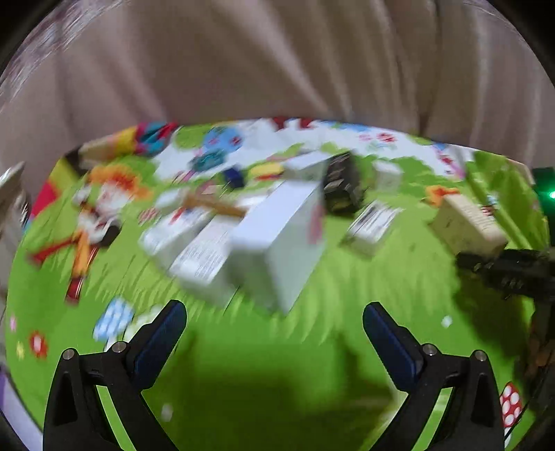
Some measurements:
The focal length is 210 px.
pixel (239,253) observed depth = 129 millimeters
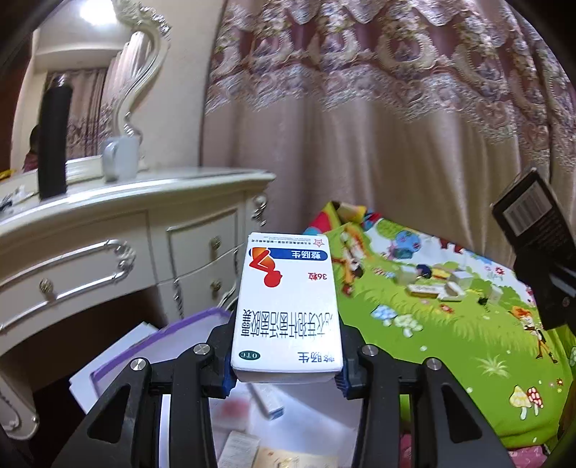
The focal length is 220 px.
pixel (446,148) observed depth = 496 millimeters
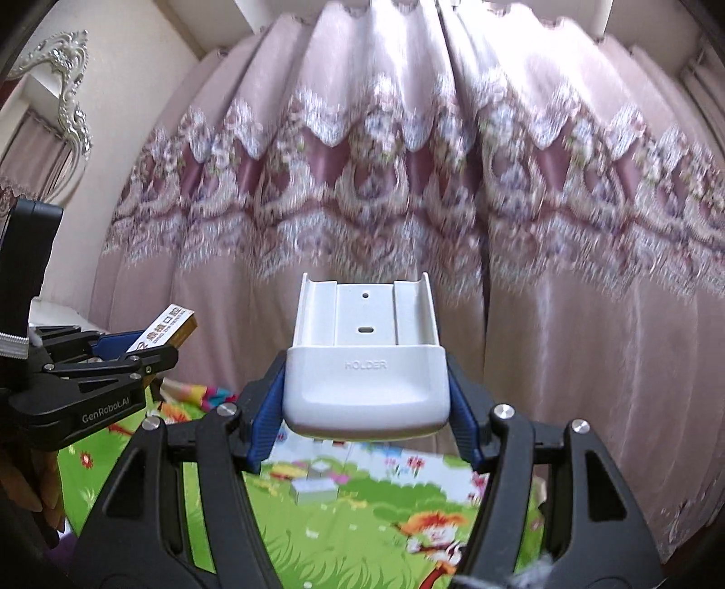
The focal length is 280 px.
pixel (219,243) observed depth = 755 millimeters
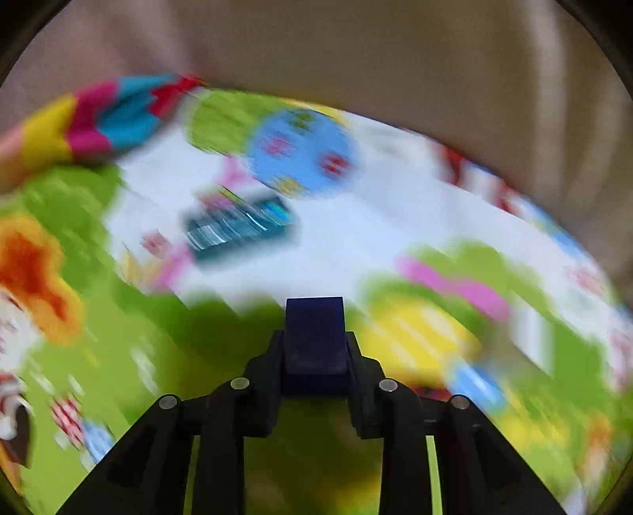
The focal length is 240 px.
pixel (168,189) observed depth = 165 millimeters
